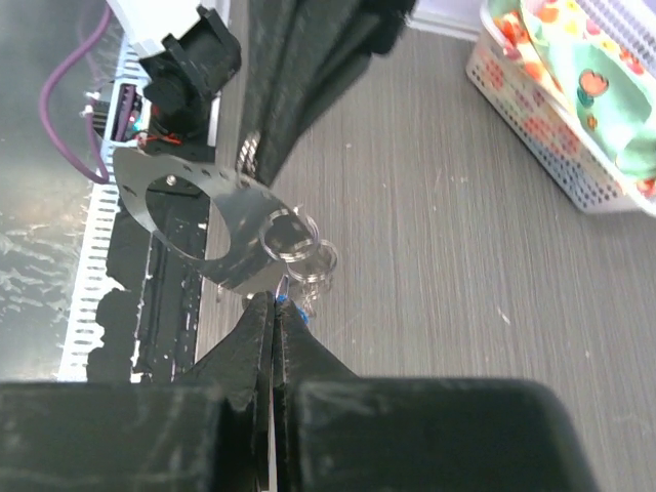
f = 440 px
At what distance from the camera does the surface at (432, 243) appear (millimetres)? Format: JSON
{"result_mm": 578}
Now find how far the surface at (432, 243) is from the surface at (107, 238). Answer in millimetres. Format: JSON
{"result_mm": 387}
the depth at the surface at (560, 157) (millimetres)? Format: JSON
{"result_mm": 626}
